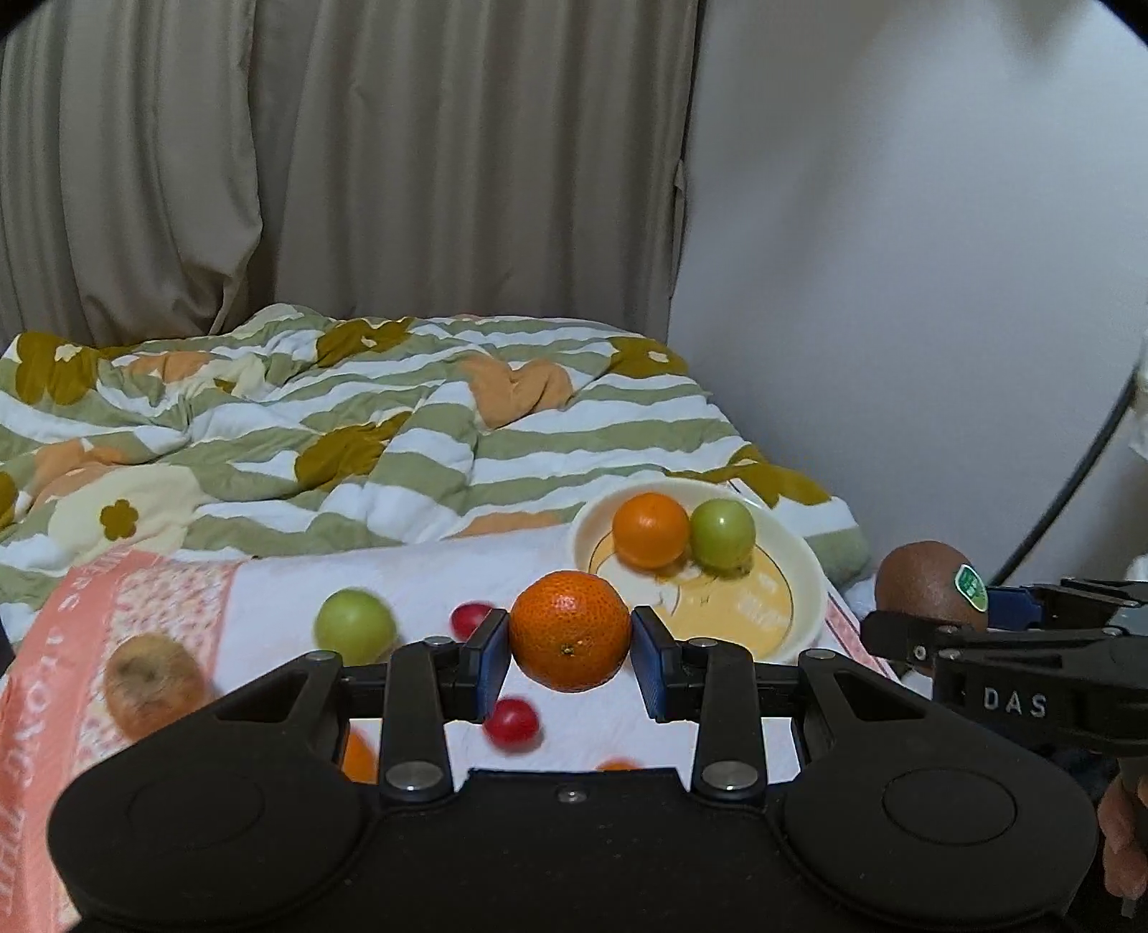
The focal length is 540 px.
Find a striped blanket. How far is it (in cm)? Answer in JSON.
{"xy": [300, 432], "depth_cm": 80.0}
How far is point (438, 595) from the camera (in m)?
0.37
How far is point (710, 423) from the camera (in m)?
0.96
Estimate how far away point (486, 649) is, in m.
0.12
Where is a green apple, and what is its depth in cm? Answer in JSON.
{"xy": [356, 626], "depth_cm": 29.3}
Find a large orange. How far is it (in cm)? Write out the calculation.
Pixel: (567, 620)
Edges: (570, 570), (570, 691)
Span in pixels = 691 - 570 = 121 px
Real span ≈ 3.3 cm
Depth = focal length × real span / span in pixels = 540 × 3.3 / 121 = 14.7 cm
